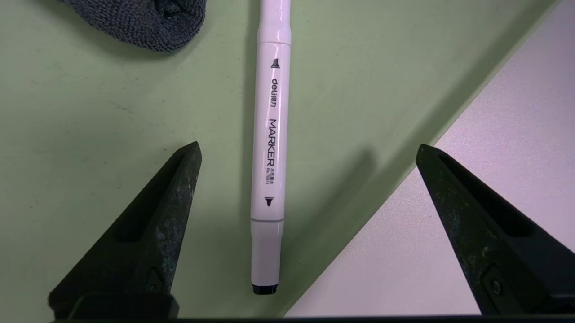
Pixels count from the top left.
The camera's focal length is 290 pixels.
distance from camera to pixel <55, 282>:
141 mm
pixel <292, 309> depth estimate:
155 mm
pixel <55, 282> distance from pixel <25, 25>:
122 mm
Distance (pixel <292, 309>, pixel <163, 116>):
120 mm
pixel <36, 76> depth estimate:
133 mm
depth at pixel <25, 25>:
131 mm
